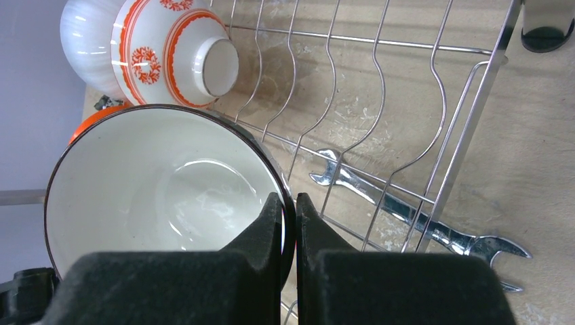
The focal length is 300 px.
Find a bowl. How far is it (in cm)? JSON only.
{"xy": [166, 176], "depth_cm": 15.2}
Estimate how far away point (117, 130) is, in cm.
12.9
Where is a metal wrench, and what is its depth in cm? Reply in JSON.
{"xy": [484, 247], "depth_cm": 18.9}
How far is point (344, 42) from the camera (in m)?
0.257
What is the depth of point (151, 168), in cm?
14.8
